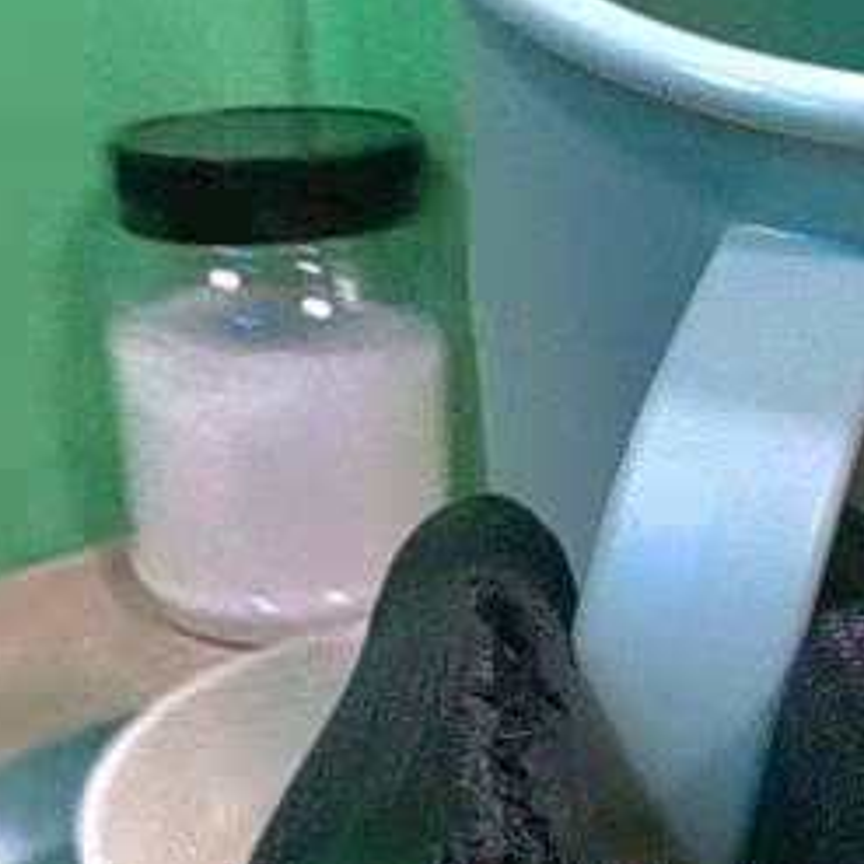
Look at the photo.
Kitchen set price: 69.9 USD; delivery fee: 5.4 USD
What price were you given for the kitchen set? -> 69.9 USD
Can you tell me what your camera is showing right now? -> A clear jar of pale pinkish contents with a black lid stands against a green background, beside a light blue mug-like container, with a dark gripper finger in front.
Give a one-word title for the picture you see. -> Jar
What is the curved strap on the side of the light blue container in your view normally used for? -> It is used for holding and lifting the container.
What does the mug handle seen at (697,550) measure across? Measure in inches. -> about 0.5 inches
